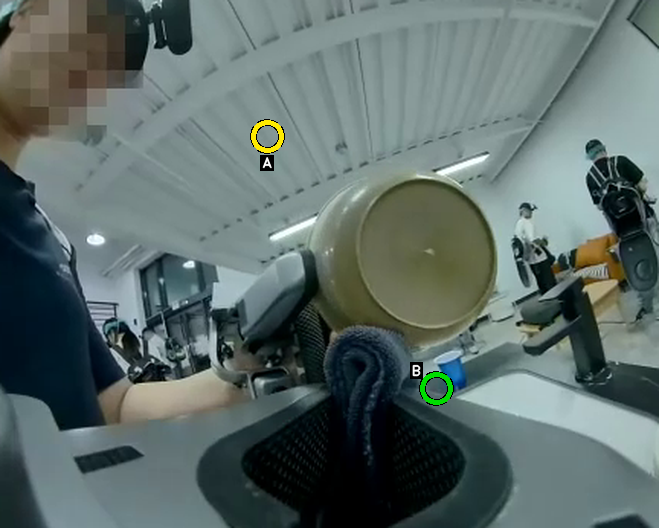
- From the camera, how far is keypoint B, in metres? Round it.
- About 0.6 meters
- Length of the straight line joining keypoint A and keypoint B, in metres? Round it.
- About 2.5 meters
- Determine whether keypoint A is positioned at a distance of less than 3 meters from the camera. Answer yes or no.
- Yes
